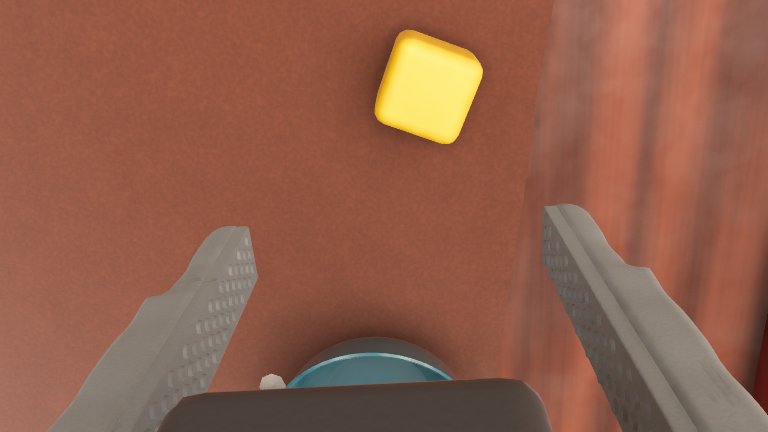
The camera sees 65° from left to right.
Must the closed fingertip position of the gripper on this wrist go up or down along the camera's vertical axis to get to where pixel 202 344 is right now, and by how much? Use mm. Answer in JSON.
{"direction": "down", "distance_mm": 19}

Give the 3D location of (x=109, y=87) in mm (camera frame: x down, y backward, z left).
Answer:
(-81, -378, 173)

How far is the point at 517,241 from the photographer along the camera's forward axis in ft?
1.37

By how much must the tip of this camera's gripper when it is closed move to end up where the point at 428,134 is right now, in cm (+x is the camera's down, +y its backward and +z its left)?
(-5.3, -16.4, -2.1)

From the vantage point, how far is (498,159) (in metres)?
0.39

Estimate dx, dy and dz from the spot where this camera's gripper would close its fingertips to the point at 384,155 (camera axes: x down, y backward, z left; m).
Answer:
(-0.047, -0.222, 0.003)

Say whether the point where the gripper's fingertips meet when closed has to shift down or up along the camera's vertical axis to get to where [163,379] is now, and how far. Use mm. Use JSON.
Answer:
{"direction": "down", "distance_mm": 22}

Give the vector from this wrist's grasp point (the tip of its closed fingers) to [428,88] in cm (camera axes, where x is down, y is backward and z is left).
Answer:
(-7.6, -15.3, -2.0)

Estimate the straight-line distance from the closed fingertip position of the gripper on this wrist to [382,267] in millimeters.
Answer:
256

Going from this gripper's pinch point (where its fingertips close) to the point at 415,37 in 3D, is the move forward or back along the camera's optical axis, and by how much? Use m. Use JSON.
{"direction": "forward", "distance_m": 0.151}

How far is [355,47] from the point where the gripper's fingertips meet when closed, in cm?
22.5

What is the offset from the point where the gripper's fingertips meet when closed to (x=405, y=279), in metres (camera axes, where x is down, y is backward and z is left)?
(0.038, -0.258, -0.012)

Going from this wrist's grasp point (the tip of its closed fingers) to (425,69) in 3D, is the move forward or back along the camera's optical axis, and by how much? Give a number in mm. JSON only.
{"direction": "forward", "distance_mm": 149}

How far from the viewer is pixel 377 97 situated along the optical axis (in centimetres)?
33.9

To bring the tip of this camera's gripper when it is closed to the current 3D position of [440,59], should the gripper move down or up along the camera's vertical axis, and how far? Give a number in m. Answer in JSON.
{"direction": "up", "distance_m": 0.090}

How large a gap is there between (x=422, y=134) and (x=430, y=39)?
0.05m

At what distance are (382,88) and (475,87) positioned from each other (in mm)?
50

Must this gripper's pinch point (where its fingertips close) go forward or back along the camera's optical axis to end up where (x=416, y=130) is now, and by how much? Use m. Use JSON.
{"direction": "forward", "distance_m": 0.164}

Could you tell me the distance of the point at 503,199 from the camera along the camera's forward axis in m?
0.40

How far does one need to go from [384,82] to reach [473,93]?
0.05 meters
